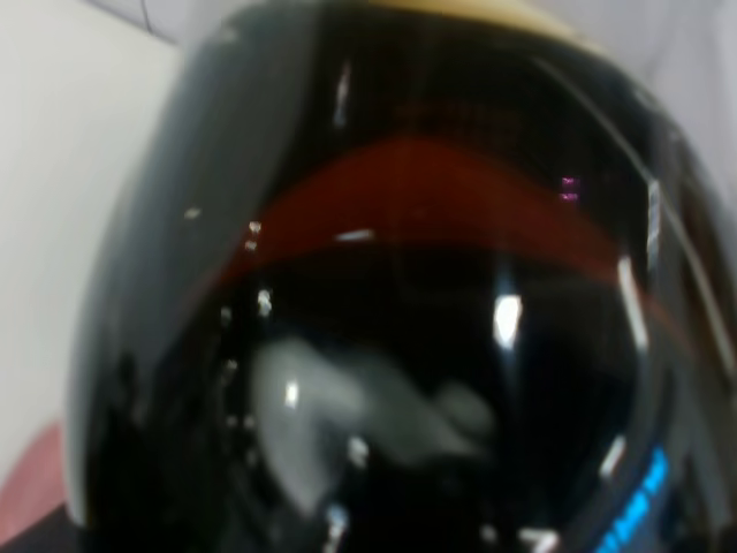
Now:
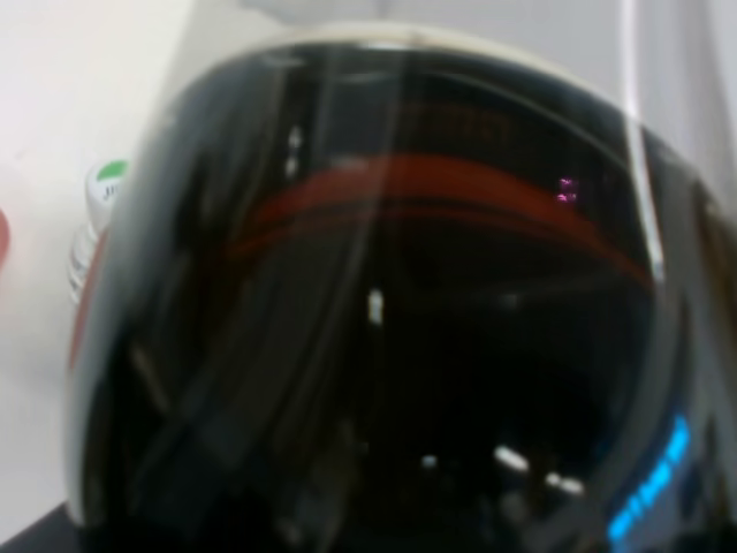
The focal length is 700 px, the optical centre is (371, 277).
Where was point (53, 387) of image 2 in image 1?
out of view
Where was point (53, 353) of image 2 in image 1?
out of view
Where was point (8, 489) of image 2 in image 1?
out of view
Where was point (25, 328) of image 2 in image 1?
out of view
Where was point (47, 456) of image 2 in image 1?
out of view
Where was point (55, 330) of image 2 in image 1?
out of view
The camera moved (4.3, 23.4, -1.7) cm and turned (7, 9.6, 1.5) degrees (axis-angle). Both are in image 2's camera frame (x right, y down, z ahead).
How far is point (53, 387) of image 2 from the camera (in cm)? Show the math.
Match in image 1: out of view, so can't triangulate
Depth by eye ≈ 41.1 cm
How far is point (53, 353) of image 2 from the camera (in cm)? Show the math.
Match in image 1: out of view, so can't triangulate
Depth by eye ≈ 42.2 cm
